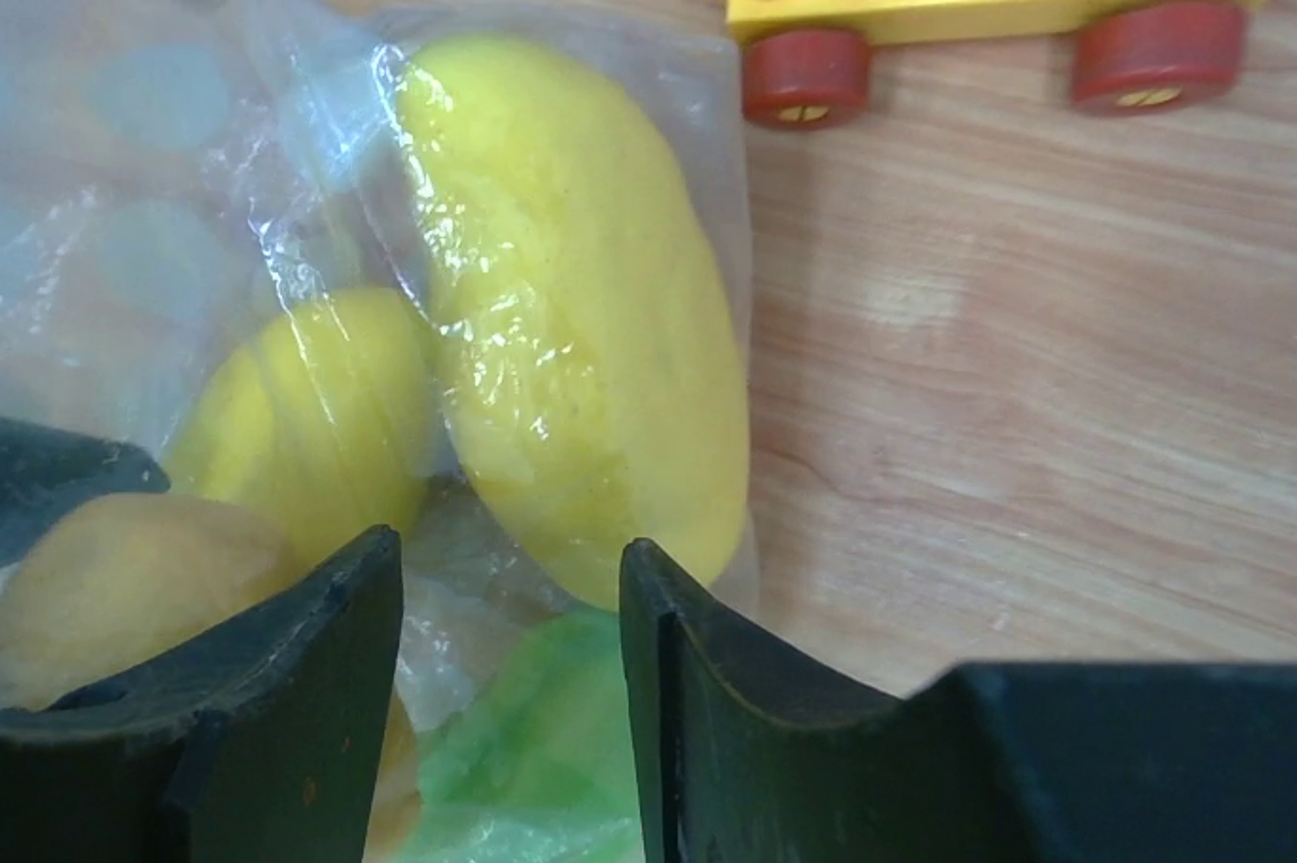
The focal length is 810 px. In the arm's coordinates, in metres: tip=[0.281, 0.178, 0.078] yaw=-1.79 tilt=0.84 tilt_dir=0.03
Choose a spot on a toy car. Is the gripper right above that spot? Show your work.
Toy car: pixel (1159, 55)
Where the gripper would land: (516, 542)
Error right in the picture ~ 0.116 m
Error up in the picture ~ 0.090 m
Picture right, in the arm's axes = (cos(yaw), sin(yaw)) = (cos(-1.79), sin(-1.79)) = (-0.217, -0.976)
Picture up, in the arm's axes = (-sin(yaw), cos(yaw)) = (0.976, -0.217)
Move = error right * picture right + error up * picture up = 0.116 * (-0.217, -0.976) + 0.090 * (0.976, -0.217) = (0.063, -0.133) m
New position = tip + move = (0.281, 0.178) + (0.063, -0.133) = (0.344, 0.045) m
Distance to move = sqrt(0.063**2 + (-0.133)**2) = 0.147 m
Lined up (within 0.02 m)? 0.147 >= 0.02, so no
